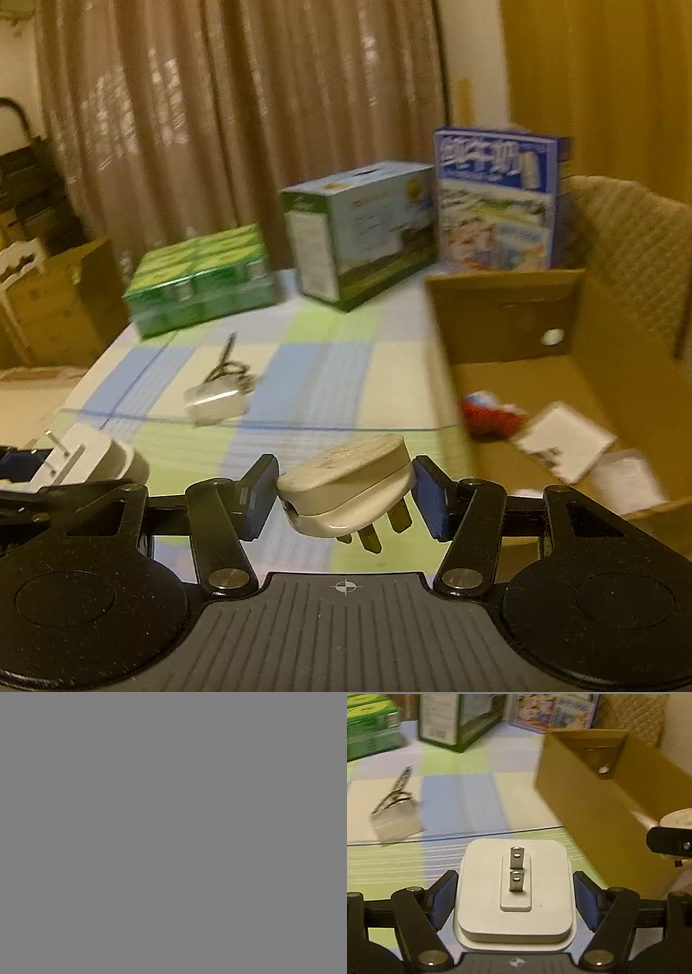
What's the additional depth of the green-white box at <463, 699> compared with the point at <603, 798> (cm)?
15.6

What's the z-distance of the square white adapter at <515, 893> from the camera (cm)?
12.5

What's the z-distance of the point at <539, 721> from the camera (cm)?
74.0

